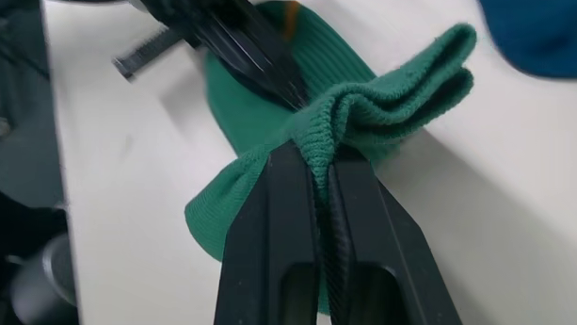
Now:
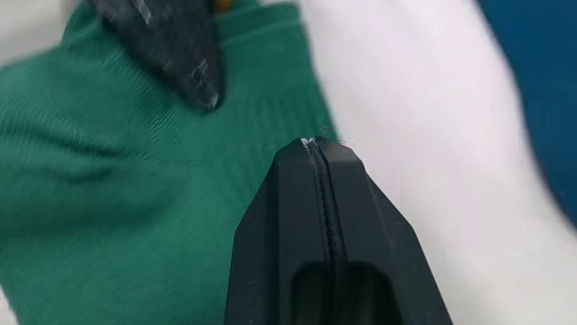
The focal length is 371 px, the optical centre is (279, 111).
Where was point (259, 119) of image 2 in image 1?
[338, 78]
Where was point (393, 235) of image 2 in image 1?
on the gripper
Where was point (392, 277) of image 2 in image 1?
on the gripper
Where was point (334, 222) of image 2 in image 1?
on the gripper
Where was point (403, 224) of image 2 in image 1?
on the gripper
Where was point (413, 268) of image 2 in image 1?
on the gripper
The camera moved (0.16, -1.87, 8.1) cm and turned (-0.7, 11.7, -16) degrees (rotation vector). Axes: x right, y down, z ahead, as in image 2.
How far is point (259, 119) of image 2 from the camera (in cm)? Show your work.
Same point in image 1: (338, 78)
Lens distortion: small
With the camera's turn undone = (338, 78) rotated by (0.7, -11.7, 16) degrees = (270, 81)
Shift in y = 81 - 119 = -38 px
Pixels from centre = 81 - 111 = -30 px
Depth = (focal length · move down - pixels from centre · move ahead) / shift = (371 · (-1.87) - (-30) · 8.1) / (-38) = (-693.77 - (-243)) / (-38) = -450.77 / (-38) = 11.9 cm
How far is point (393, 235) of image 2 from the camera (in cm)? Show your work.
Same point in image 1: it moves with the camera, so can't triangulate
Depth ≈ 6.3 cm
